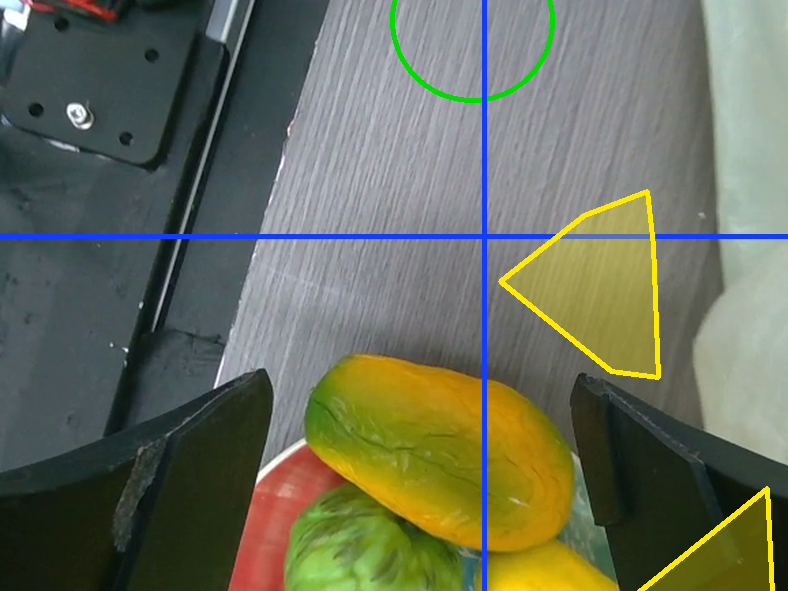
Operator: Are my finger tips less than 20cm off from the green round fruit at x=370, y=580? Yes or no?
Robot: yes
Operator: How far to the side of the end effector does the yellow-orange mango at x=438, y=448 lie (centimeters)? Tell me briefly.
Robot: I'd say 0.5cm to the right.
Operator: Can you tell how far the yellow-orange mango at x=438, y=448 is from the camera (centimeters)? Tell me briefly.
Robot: Depth: 18.2cm.
